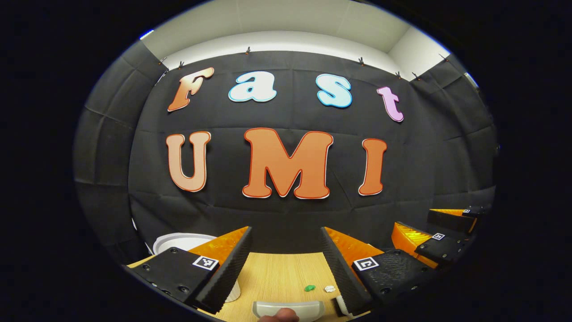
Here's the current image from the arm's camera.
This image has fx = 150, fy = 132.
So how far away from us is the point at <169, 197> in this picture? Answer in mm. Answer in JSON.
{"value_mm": 566}
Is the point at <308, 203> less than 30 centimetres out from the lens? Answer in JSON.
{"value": false}
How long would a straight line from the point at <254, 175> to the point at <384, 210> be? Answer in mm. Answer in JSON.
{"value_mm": 765}
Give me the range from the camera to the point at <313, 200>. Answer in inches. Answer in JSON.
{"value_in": 24.2}
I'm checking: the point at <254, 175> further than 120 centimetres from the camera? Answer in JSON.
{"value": false}
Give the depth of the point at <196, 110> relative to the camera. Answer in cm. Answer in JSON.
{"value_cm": 59.2}
